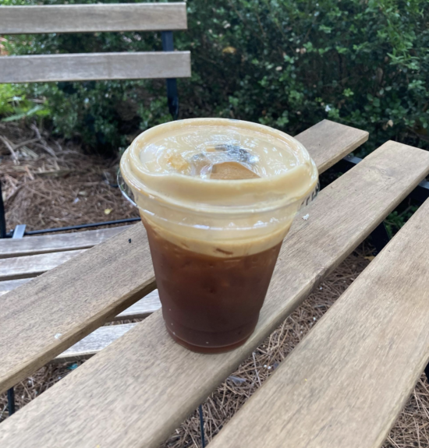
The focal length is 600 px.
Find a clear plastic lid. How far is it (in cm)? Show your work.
Pixel: (219, 165)
Edge pixels: (122, 159), (316, 170)
Size in pixels = sqrt((316 - 122)^2 + (170 - 159)^2) = 194 px
True size ≈ 9.9 cm
Distance = focal length * true size / size in pixels = 600 * 9.9 / 194 = 30.6 cm
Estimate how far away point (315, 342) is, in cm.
36.4
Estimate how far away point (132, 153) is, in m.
0.306
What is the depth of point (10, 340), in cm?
35.4
